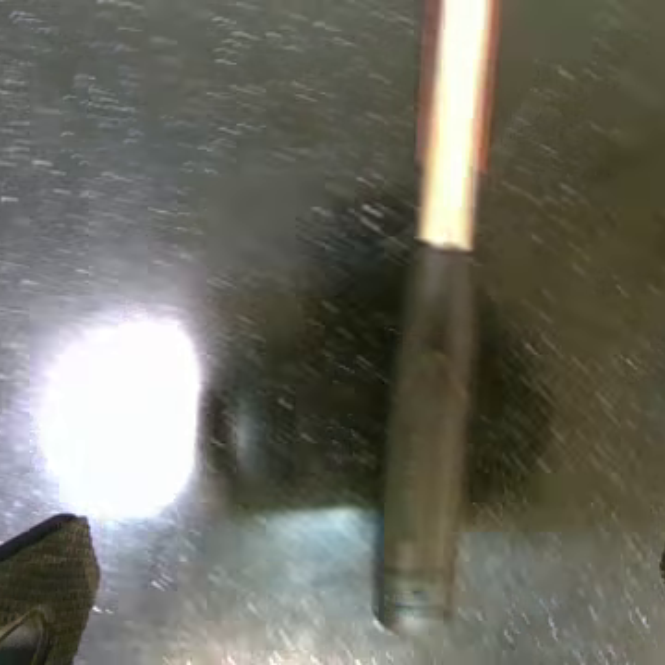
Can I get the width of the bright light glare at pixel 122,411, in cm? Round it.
4
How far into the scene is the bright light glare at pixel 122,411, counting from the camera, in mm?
130
